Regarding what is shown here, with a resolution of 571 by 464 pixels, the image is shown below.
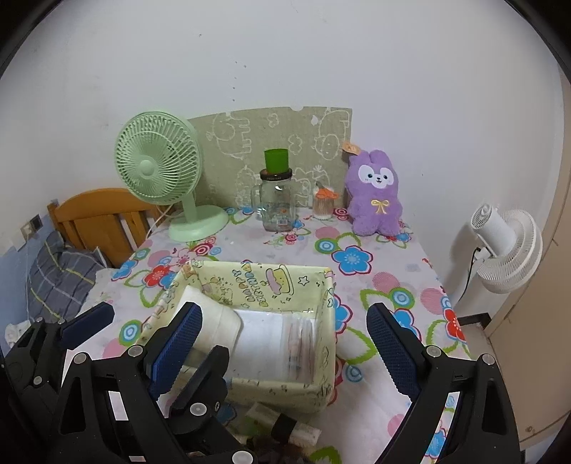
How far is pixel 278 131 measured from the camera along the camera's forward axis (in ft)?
1.688

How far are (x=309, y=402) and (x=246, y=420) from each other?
0.207 feet

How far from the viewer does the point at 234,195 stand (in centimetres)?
62.9

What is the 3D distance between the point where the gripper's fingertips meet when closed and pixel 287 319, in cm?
18.1

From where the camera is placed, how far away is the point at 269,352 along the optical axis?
0.857 feet

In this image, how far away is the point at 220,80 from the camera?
43.6 cm

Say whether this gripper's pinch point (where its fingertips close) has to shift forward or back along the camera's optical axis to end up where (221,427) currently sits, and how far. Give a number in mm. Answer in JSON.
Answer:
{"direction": "back", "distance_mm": 68}

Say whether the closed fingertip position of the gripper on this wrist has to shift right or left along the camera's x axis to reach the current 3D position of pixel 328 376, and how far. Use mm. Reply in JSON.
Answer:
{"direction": "right", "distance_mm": 35}

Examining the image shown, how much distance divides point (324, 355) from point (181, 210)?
642 millimetres

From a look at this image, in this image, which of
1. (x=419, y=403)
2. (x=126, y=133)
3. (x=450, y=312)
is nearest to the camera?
(x=419, y=403)

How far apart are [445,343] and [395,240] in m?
0.278

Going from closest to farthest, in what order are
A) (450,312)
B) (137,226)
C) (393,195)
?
(450,312), (393,195), (137,226)

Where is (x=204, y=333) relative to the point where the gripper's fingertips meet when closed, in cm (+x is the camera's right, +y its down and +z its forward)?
(-9.7, 7.0, 10.9)

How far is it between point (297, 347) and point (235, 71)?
611mm

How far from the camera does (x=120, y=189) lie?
0.611 meters

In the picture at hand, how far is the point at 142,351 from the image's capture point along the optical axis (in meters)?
0.068

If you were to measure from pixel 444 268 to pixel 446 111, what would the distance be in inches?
23.00

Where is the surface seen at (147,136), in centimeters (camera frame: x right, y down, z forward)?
(-25.8, -20.5, 32.1)

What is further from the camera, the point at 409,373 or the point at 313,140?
the point at 313,140

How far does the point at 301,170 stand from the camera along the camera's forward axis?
569 mm

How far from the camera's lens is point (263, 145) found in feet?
1.767

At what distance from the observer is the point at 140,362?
2.47 inches

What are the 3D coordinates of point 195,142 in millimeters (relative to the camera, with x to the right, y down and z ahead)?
(-166, -193, 360)

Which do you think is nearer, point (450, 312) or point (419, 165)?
point (450, 312)

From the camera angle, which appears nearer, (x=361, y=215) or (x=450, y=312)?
(x=450, y=312)

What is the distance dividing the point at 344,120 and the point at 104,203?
2.900ft

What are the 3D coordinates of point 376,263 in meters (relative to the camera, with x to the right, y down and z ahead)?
(0.182, 0.038, 0.402)
